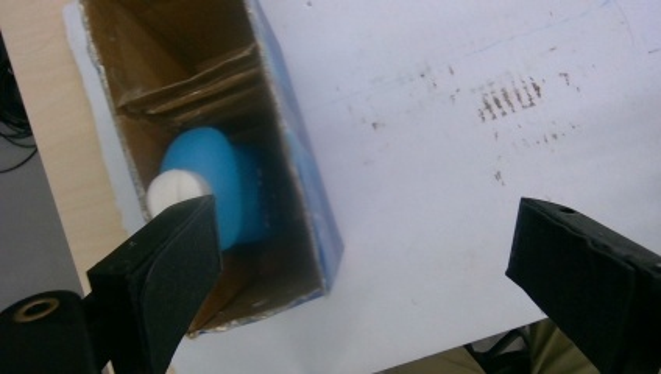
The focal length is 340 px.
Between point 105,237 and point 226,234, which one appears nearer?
point 226,234

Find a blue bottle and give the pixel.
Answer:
(212, 187)

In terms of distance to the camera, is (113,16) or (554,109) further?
(554,109)

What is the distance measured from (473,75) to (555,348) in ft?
1.494

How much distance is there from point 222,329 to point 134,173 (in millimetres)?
113

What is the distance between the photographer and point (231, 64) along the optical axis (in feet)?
0.701

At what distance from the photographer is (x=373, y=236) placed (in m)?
0.370

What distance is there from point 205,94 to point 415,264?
268 mm

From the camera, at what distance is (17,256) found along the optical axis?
1.107 metres

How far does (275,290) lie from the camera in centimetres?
26.6

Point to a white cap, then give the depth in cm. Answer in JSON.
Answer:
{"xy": [176, 190], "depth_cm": 18.0}

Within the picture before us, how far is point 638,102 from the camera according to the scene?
363mm

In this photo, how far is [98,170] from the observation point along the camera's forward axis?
40.1cm

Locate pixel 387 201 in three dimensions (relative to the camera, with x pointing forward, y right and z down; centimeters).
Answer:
(37.1, 6.2, 1.6)

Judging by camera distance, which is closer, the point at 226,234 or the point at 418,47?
the point at 226,234

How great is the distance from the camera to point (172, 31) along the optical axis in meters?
0.310

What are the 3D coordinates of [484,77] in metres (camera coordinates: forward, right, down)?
(0.370, 0.168, -0.121)

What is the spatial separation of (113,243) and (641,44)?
2.085 ft

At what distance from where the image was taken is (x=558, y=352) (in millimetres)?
524
